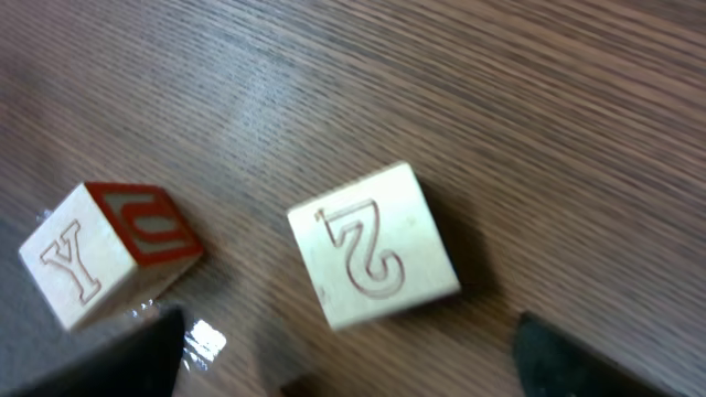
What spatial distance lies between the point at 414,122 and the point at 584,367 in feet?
0.232

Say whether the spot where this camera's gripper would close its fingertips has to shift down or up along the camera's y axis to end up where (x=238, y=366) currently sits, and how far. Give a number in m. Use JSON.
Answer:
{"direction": "down", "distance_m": 0.021}

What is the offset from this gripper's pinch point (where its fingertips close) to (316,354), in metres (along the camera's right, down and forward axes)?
(-0.010, 0.014, 0.017)

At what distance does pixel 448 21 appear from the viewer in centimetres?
10.3

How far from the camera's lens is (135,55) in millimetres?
128

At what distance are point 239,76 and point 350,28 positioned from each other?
39 mm

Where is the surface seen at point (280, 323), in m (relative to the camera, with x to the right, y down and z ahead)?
(-0.022, 0.040, 0.114)

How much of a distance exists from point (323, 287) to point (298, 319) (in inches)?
1.55

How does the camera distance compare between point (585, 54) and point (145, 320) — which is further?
point (145, 320)

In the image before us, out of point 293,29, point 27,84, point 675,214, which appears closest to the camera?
point 675,214

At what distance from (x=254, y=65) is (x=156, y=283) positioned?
0.076 m

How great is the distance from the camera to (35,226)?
0.138 metres

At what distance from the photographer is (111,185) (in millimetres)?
104

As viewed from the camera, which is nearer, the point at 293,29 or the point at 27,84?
the point at 293,29

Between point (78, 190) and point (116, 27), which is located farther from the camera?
point (116, 27)

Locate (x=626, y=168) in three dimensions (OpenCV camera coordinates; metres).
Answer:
(0.072, -0.008, 0.093)

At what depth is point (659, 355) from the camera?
9.1cm

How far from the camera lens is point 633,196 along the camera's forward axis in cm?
9.2

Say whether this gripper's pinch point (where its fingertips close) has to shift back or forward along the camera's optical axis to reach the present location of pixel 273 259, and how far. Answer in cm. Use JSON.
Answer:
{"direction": "forward", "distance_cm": 2.0}

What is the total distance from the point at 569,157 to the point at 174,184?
0.123 metres

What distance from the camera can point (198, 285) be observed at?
121 millimetres

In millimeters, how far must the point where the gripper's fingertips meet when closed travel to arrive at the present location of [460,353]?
34

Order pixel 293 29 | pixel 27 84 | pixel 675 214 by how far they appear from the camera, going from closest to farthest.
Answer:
pixel 675 214, pixel 293 29, pixel 27 84

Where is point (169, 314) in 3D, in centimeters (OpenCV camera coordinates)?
(-4.3, 2.8, 8.6)

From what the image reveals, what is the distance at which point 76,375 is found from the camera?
0.060 meters

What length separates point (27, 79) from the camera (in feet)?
0.457

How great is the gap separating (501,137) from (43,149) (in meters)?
0.165
